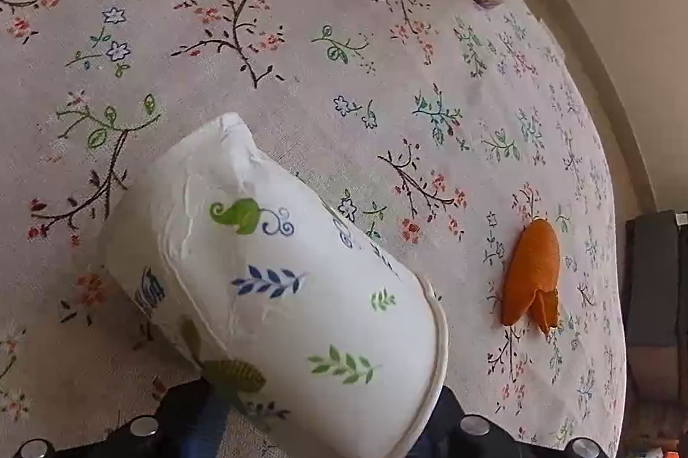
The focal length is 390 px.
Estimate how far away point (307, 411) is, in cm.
7.4
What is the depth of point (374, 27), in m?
0.179
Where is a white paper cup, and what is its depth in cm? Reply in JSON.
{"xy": [305, 322], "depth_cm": 7.4}
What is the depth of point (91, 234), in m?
0.107
